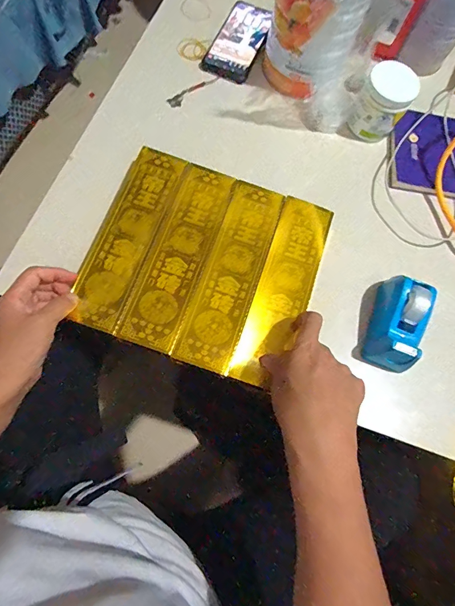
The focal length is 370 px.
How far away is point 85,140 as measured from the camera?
1.736ft

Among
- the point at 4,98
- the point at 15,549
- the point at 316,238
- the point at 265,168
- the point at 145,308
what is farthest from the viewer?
the point at 4,98

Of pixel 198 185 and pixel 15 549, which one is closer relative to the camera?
pixel 15 549

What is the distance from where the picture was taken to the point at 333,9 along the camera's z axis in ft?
1.510

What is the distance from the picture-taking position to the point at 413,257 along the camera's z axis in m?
0.514

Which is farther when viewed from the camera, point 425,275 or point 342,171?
point 342,171

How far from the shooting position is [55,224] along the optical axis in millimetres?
503

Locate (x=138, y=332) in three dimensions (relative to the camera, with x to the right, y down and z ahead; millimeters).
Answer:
(-100, 33, 414)

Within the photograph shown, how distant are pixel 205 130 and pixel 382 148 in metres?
0.273

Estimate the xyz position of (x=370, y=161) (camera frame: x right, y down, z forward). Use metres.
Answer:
(0.219, -0.217, 0.560)

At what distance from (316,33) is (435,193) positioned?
27.9cm

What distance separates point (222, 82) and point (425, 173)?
0.347 m

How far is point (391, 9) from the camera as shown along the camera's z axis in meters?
0.571

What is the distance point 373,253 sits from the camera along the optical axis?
51.8 cm

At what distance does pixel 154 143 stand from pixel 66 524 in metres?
0.484

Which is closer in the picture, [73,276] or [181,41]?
[73,276]

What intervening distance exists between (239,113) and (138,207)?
0.243m

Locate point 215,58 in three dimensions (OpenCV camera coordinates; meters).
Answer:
(-0.020, -0.389, 0.583)

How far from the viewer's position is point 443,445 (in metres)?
0.442

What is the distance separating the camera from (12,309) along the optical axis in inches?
14.53

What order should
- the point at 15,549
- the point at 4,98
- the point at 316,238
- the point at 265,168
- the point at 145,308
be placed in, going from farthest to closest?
the point at 4,98, the point at 265,168, the point at 316,238, the point at 145,308, the point at 15,549

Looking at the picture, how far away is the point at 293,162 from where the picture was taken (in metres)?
0.561

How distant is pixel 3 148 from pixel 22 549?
3.525 ft
